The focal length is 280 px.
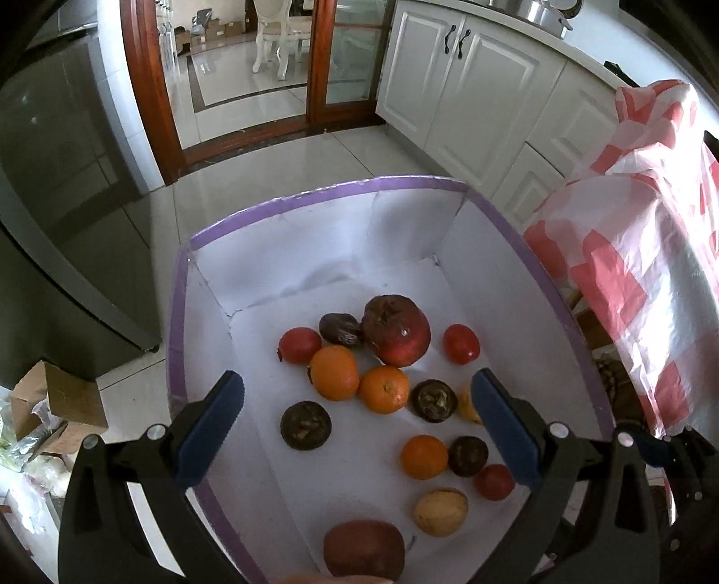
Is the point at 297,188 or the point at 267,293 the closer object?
the point at 267,293

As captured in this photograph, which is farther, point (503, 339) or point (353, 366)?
point (503, 339)

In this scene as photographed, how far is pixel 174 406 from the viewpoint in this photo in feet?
0.365

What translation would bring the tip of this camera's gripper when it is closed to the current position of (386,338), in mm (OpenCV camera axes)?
(22, -1, 91)

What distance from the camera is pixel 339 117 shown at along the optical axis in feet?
4.126

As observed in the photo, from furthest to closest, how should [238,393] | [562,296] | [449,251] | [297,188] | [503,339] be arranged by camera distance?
1. [297,188]
2. [449,251]
3. [503,339]
4. [562,296]
5. [238,393]

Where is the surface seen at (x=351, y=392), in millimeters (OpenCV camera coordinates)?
(-6, 79, 217)

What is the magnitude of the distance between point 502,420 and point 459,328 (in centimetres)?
19.4

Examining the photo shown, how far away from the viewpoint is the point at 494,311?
255mm

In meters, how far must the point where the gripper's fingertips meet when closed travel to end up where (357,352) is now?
0.124

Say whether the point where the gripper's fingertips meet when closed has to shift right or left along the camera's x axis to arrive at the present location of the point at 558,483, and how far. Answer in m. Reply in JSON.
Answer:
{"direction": "right", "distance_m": 0.048}

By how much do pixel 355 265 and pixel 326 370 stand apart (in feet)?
0.380

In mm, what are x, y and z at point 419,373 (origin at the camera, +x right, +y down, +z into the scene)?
(58, 76, 258)

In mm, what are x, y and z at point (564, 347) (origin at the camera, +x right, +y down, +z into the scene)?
(171, 43, 181)

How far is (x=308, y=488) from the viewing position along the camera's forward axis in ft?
0.635

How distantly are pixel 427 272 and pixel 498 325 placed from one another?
10.4 centimetres

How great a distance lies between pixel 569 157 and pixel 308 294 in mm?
784

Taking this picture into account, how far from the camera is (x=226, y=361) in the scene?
0.213 m

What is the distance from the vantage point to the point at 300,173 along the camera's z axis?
104.8 cm

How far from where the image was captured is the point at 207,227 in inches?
6.48

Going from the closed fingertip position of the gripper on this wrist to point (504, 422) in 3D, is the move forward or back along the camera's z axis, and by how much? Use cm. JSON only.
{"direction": "back", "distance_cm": 5.5}

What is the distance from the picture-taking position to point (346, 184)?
0.199 meters

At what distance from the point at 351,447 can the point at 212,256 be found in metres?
0.193

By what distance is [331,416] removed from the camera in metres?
0.228

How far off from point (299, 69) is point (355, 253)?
7.008 feet

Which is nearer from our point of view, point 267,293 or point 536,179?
point 267,293

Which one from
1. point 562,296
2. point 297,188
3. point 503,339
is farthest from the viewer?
point 297,188
